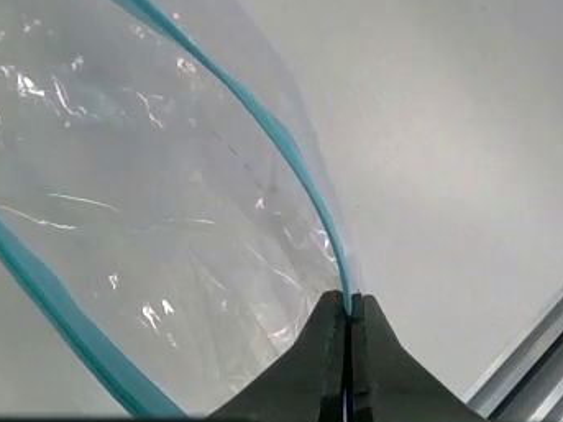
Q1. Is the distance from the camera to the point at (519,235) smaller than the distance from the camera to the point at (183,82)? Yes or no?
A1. No

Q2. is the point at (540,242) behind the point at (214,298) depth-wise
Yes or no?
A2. Yes

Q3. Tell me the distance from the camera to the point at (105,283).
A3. The point at (105,283) sits 301 millimetres from the camera.

